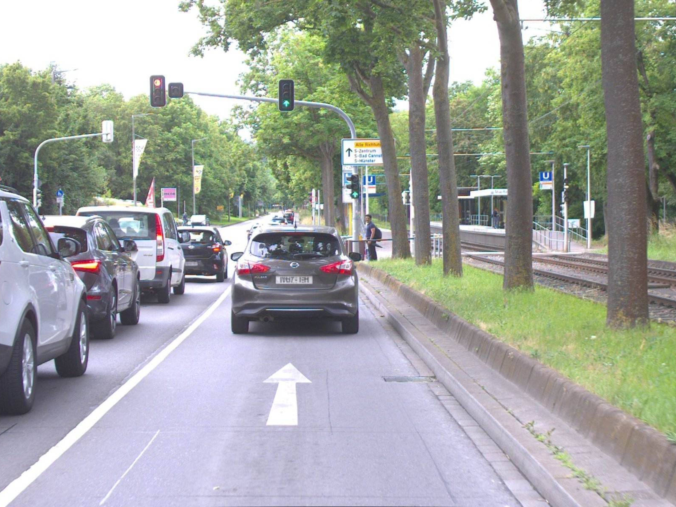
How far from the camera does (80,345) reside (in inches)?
551

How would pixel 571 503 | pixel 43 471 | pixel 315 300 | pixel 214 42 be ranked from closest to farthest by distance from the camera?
pixel 571 503 < pixel 43 471 < pixel 315 300 < pixel 214 42

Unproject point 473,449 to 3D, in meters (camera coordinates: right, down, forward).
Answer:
(0.93, 1.32, 9.87)

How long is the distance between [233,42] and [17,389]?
90.7 ft

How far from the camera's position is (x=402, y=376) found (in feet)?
48.6

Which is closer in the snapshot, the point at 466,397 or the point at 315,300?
the point at 466,397

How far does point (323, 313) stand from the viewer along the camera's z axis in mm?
18877

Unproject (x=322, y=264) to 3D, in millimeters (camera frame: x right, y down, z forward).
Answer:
(-211, 149, 19057)

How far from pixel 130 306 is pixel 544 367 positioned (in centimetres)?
927

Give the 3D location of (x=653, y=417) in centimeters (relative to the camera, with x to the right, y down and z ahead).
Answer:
(182, 94, 835)

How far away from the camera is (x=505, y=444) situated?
10110 mm

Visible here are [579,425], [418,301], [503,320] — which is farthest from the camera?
[418,301]

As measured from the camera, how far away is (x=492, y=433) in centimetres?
1069

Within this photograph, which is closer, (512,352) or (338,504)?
(338,504)

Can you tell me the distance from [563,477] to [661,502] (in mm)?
898

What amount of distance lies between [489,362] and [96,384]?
3898mm

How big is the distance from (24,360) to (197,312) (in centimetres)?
1394

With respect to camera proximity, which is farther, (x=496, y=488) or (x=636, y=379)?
(x=636, y=379)

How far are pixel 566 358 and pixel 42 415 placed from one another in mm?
4226

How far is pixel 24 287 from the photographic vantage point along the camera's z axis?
11331 millimetres

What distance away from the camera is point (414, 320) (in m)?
21.4

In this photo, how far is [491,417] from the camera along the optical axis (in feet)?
36.4

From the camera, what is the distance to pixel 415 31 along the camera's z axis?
3213 cm
